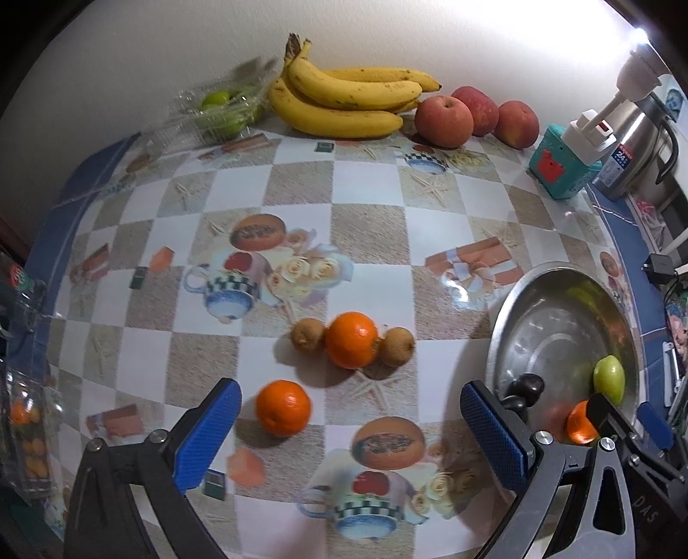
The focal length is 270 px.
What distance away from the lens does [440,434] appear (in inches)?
6.56

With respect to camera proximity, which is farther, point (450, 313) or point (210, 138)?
point (210, 138)

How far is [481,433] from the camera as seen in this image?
0.278ft

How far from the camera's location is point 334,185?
0.779ft

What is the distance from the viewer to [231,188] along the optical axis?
237mm

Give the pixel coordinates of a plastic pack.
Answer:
(26, 430)

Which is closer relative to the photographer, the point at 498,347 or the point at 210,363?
the point at 498,347

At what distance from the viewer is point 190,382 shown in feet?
0.57

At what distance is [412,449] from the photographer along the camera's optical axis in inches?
6.40

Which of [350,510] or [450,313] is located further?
[450,313]

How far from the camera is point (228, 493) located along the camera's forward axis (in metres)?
0.14

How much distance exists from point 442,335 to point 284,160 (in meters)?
0.24

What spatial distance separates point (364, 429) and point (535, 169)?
38.4 centimetres

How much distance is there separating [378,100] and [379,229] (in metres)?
0.16

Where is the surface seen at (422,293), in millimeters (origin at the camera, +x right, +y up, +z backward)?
(59, 8, -203)

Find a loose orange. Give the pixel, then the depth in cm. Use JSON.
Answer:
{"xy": [284, 407], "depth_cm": 14.3}

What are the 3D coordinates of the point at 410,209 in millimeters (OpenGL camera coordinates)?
(57, 87, -230)

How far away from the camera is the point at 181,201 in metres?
0.23

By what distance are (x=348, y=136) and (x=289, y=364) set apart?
0.827ft
